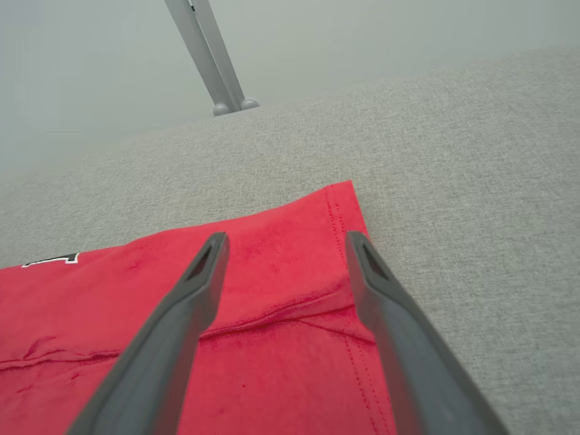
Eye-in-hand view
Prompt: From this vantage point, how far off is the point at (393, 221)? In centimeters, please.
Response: 20.0 centimeters

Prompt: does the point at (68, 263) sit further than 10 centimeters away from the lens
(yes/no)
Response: yes

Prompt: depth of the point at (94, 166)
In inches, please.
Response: 14.0 inches

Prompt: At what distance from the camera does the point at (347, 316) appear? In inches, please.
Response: 5.9 inches

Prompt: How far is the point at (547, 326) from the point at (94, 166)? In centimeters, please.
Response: 43.9 centimeters

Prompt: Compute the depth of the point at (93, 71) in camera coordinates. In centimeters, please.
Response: 61.8 centimeters

